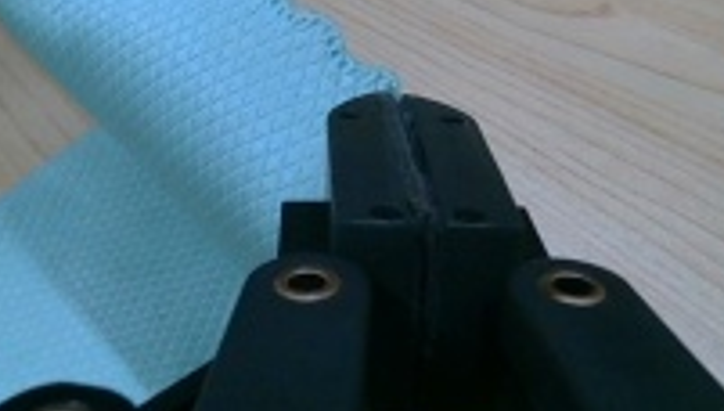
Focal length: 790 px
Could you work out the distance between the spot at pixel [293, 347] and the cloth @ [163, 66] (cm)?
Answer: The spot at pixel [293, 347] and the cloth @ [163, 66] sit about 7.7 centimeters from each other.
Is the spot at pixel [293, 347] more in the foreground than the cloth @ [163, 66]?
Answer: Yep.
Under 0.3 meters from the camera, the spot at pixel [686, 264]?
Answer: Yep.
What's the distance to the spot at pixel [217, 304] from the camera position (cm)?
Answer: Relative to the camera, the spot at pixel [217, 304] sits at a depth of 18.6 centimeters.
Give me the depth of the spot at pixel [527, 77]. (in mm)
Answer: The spot at pixel [527, 77] is at a depth of 216 millimeters.
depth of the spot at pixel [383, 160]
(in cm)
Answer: The spot at pixel [383, 160] sits 9.1 centimeters from the camera.
